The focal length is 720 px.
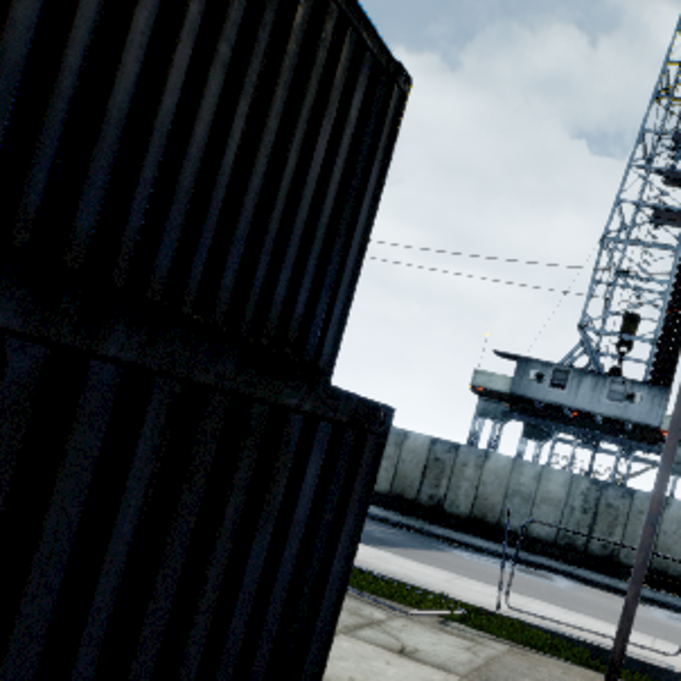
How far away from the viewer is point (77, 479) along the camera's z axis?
2.62 m

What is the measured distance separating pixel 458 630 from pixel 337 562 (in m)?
8.41

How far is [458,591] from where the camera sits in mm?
14973

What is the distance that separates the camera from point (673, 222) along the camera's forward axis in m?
11.1

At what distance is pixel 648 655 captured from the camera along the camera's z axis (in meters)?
12.7

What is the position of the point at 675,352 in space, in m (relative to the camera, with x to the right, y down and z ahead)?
(16.62, 0.52, 33.82)

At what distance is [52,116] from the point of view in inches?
161

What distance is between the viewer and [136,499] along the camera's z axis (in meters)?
2.86

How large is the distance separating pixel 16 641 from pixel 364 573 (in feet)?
41.6

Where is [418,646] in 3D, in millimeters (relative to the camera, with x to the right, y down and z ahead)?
(1106, 4470, 10070)

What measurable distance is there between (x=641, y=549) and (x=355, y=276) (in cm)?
655

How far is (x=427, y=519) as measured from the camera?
28.7 meters

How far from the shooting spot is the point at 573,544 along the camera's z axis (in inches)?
1016

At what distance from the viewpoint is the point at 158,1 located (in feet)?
14.9

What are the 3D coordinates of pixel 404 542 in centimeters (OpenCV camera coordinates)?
(202, 643, 2240)
